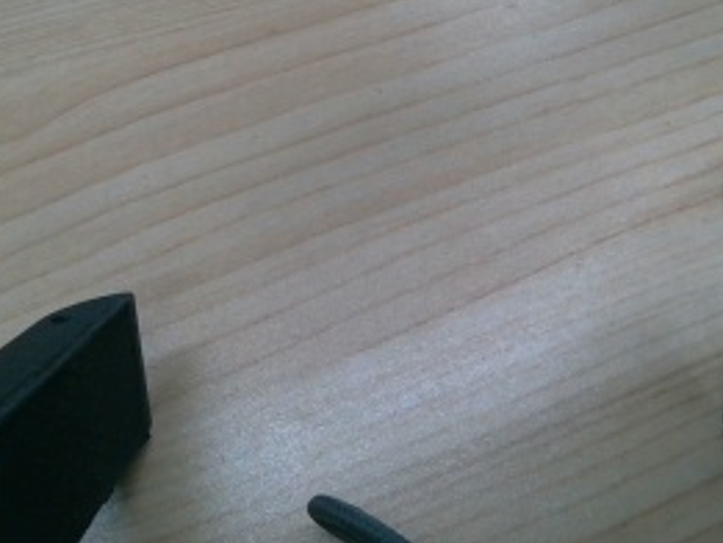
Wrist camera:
Which is closer: the point at (x=358, y=54), the point at (x=344, y=533)?
[a] the point at (x=358, y=54) [b] the point at (x=344, y=533)
=> b
Which is closer: the point at (x=655, y=112), the point at (x=619, y=524)?
[a] the point at (x=655, y=112) [b] the point at (x=619, y=524)
=> b
Depth reading at the point at (x=630, y=416)?
[a] 15.5 cm [b] 9.8 cm [c] 24.5 cm [d] 6.2 cm
=> b
